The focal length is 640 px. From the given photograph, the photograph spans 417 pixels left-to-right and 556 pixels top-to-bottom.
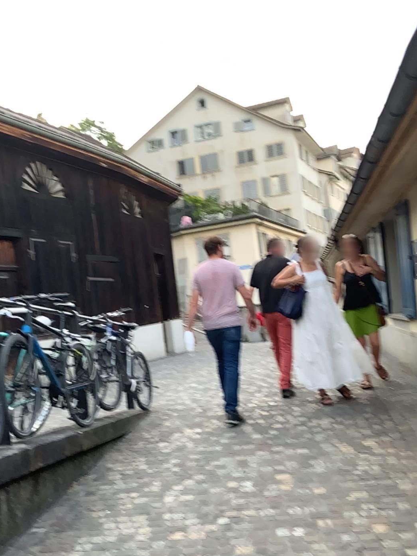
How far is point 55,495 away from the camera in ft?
14.4

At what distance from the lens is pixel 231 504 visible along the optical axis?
3.94 metres

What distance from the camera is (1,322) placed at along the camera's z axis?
4198mm

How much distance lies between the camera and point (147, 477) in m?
4.64

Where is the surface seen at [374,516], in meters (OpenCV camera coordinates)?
(0.93, 1.33, 3.52)

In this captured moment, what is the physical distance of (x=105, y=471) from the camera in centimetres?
487

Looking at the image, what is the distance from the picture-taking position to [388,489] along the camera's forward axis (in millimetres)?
3895

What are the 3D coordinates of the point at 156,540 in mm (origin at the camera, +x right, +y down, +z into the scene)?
(-291, 1474, 3521)

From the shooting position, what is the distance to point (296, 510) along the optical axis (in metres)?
3.73

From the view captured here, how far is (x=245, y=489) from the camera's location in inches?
165

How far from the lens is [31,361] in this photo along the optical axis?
4.64 metres

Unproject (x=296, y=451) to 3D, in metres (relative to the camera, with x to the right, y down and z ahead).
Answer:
(0.69, 1.35, 4.92)
